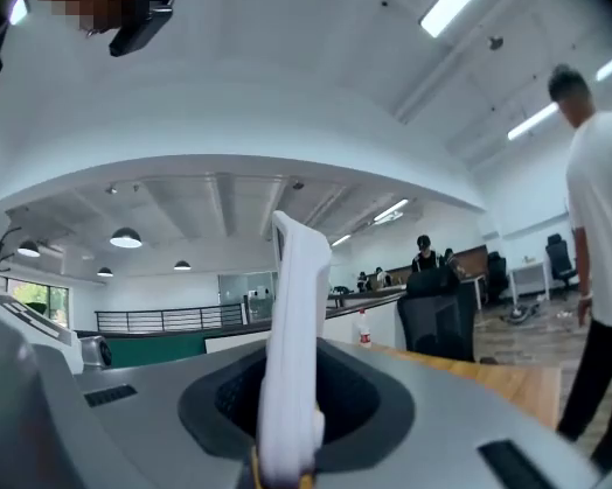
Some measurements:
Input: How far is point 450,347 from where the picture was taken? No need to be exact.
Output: Its depth is about 79 cm.
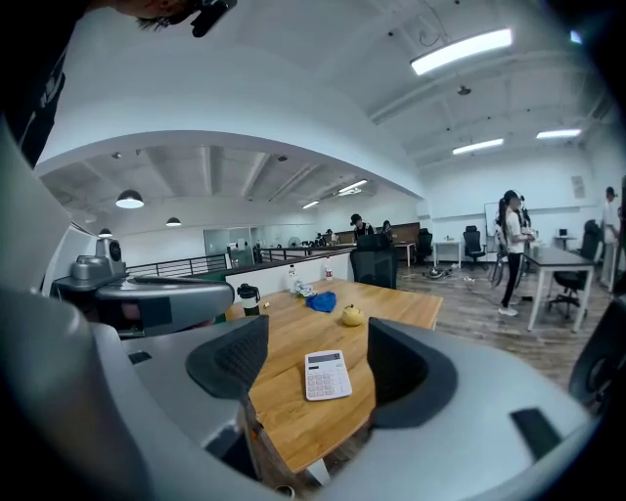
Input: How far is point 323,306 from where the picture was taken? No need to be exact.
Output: Its depth is about 80 cm.
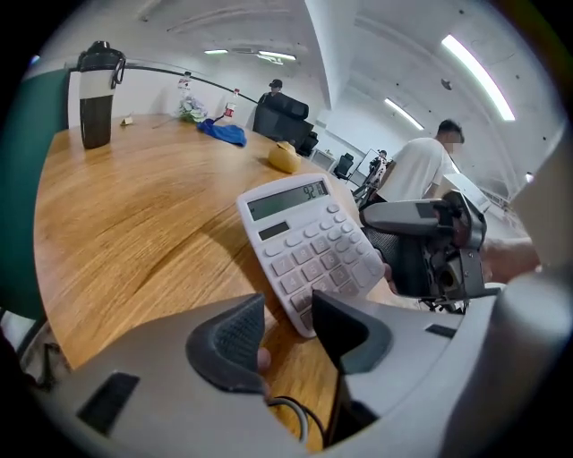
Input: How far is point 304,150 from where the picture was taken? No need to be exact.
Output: Its depth is about 423 cm.
